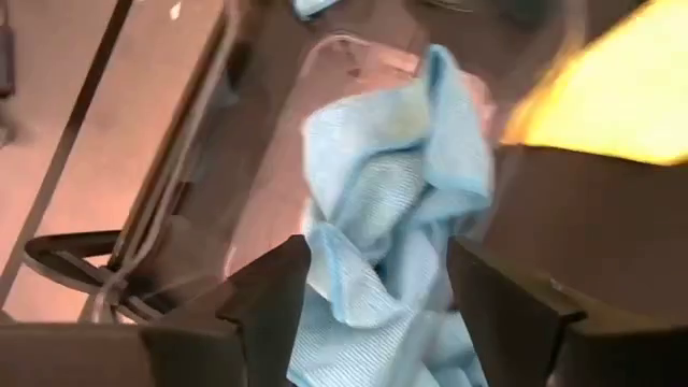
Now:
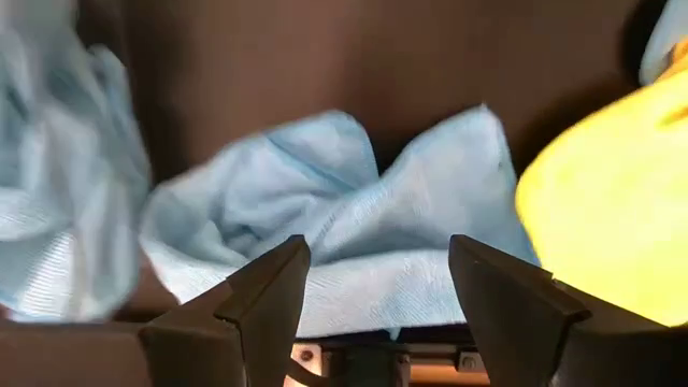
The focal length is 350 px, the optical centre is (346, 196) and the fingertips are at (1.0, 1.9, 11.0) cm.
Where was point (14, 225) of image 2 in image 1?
[376, 309]
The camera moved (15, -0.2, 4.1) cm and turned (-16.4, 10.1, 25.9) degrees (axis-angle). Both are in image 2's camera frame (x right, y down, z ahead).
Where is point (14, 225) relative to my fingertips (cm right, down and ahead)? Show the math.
Match in image 1: (376, 309)
Lens distortion: small
Without the rotation = (376, 309) rotated by (16.4, -10.1, -25.9) degrees = (338, 198)
Disparity in x = 338 - 14 = 324 px
Pixels from centre = 338 - 346 = -8 px
Depth = (focal length · move right - pixels from centre · move ahead) / disparity = (350 · 15 - (-8) · 4.1) / 324 = (5250 - (-32.8)) / 324 = 5282.8 / 324 = 16.3 cm
Right of the camera ≈ -15.7 cm
Down from the camera ≈ 1.3 cm
From the fingertips = (right, down, depth) - fingertips = (-15.7, 1.3, 16.3) - (1.0, 1.9, 11.0) = (-16.7, -0.6, 5.3) cm
Is that point where the fingertips would close? no
